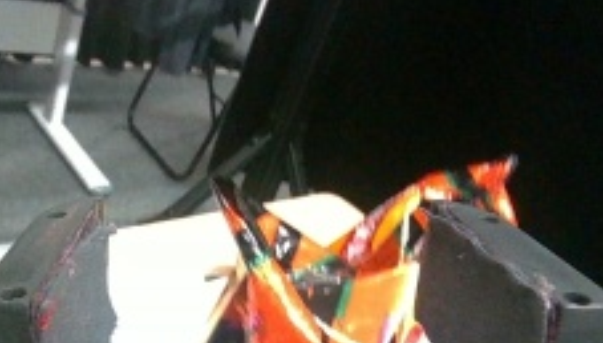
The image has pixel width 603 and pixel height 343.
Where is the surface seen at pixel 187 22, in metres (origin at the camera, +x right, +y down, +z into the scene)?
(-0.321, -0.412, 1.615)

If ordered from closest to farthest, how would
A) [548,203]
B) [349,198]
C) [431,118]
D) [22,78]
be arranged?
[548,203]
[431,118]
[349,198]
[22,78]

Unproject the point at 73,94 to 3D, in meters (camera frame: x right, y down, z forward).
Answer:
(-0.834, -0.284, 2.041)

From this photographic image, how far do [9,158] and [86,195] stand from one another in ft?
0.820

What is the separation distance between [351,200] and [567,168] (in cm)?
56.3

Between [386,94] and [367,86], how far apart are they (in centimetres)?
6.0

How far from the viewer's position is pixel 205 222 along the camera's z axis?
0.538 m

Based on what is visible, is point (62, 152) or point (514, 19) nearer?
point (514, 19)

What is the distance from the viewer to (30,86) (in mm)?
1952

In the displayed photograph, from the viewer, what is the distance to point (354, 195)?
5.486ft

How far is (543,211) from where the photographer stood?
4.403 ft

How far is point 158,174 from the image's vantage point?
5.885 ft

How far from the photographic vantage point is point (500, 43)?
4.469ft

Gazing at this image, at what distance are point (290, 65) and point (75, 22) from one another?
632 mm

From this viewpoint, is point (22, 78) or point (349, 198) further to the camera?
point (22, 78)

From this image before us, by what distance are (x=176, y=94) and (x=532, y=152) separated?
1518mm

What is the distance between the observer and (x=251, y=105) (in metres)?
1.593

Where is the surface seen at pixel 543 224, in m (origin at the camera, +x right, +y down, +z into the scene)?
(0.519, 0.120, 1.345)

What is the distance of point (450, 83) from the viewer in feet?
4.768

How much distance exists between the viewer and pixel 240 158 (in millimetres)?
1604

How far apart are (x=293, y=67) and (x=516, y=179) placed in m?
0.607

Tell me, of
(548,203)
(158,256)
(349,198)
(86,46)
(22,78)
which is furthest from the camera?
(86,46)

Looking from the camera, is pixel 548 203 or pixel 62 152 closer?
pixel 548 203
